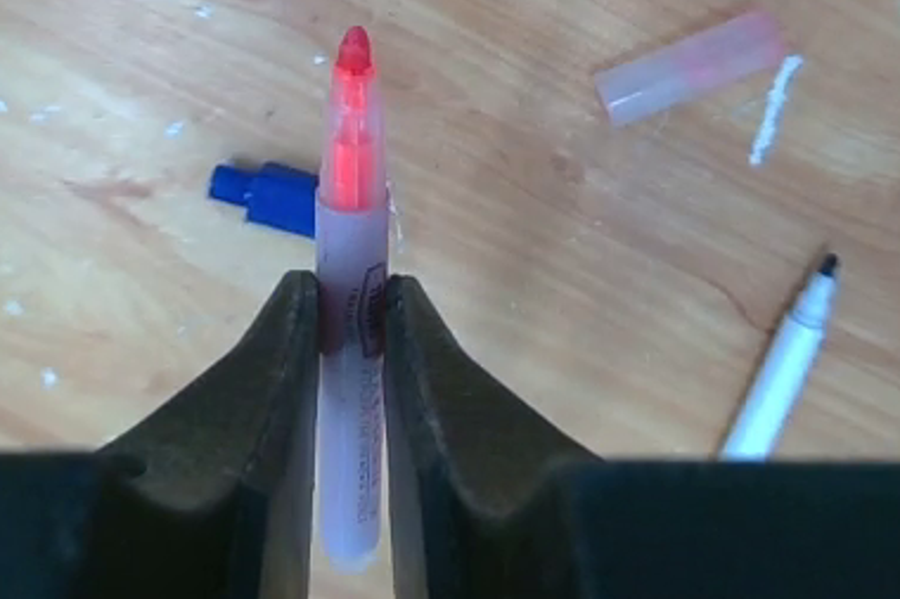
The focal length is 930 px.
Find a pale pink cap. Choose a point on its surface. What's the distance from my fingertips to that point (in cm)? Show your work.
Where the fingertips would meet: pixel (320, 293), depth ≈ 14.9 cm
Pale pink cap: pixel (716, 58), depth ≈ 19.8 cm
Forward = object depth − fingertip depth = 19.8 − 14.9 = 4.9 cm
Right of the fingertips ≈ 8.3 cm
Down from the fingertips ≈ -4.4 cm
Straight-line distance = √(forward² + right² + down²) = √(4.9² + 8.3² + (-4.4)²) = 10.6 cm
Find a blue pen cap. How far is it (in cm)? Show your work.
Location: (275, 190)
Edge pixels: (258, 221), (273, 164)
Apparent span = √((273 − 258)² + (221 − 164)²) = 59 px
Actual span ≈ 1.4 cm
Depth = focal length × actual span ÷ apparent span = 930 × 1.4 ÷ 59 = 22.1 cm
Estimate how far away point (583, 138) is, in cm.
21.4
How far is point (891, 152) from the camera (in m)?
0.206
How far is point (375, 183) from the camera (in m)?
0.132
